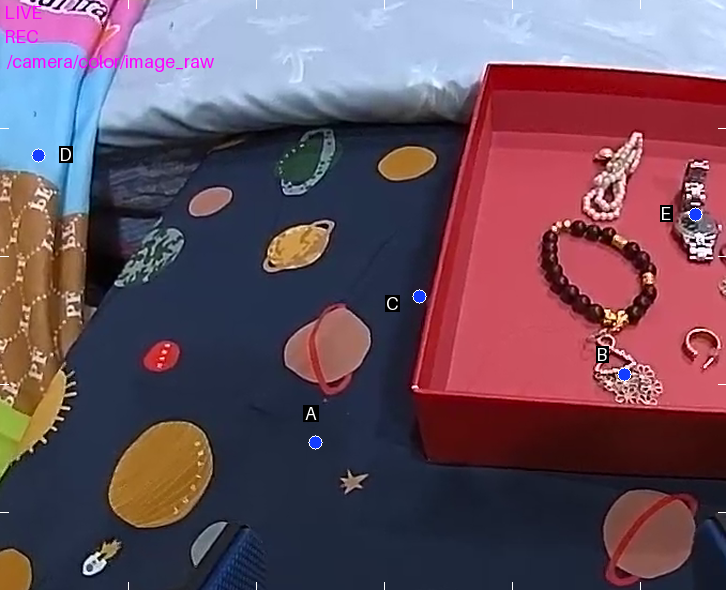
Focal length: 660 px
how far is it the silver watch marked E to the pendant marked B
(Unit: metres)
0.113 metres

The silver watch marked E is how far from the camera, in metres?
0.314 metres

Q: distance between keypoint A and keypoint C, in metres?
0.091 metres

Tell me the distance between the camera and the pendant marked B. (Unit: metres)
0.263 metres

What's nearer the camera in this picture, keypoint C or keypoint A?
Keypoint A

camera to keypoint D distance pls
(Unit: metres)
0.411 metres

